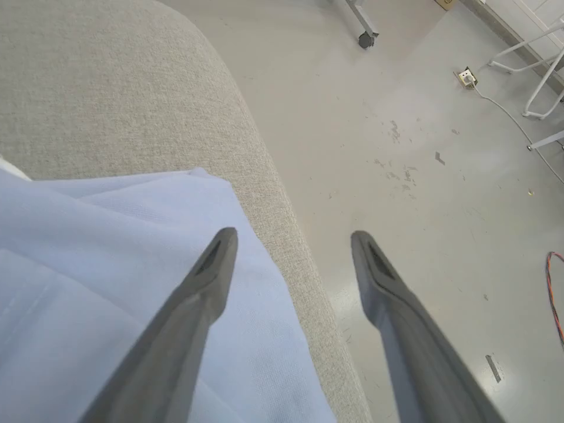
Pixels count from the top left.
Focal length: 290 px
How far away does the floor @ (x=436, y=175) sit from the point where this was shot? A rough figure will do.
From where the picture was taken, the floor @ (x=436, y=175) is about 109cm away.

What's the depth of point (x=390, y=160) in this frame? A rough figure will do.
The picture puts point (x=390, y=160) at a depth of 100cm.

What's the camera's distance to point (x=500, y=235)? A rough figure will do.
Point (x=500, y=235) has a depth from the camera of 112cm.

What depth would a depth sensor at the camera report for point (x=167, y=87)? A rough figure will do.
Seen from the camera, point (x=167, y=87) lies at a depth of 23cm.

